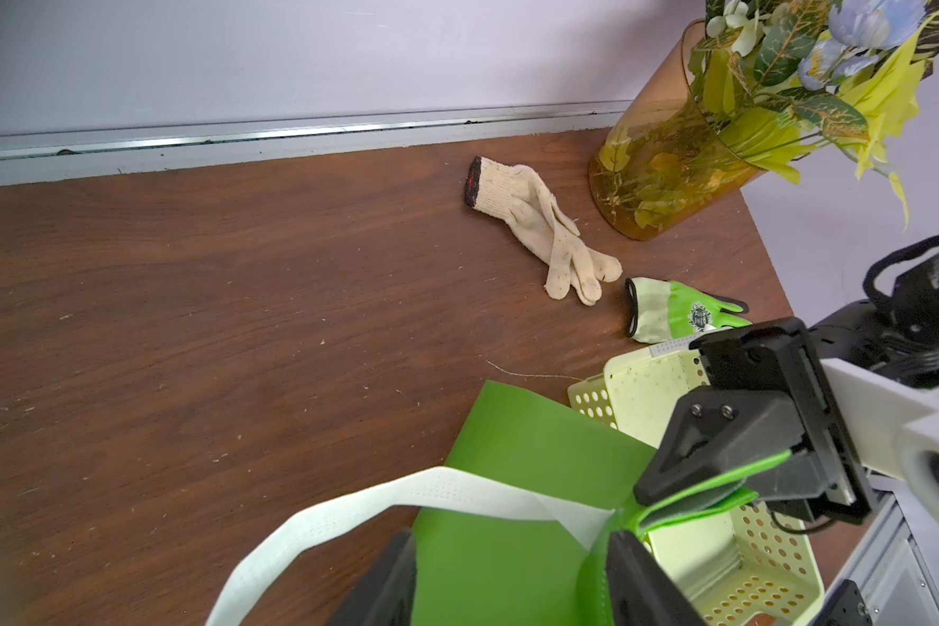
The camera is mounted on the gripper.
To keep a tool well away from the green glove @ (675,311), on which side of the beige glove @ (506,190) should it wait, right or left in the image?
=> left
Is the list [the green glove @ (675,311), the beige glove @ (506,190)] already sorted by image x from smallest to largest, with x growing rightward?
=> no
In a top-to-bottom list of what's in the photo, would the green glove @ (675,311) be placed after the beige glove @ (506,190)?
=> yes
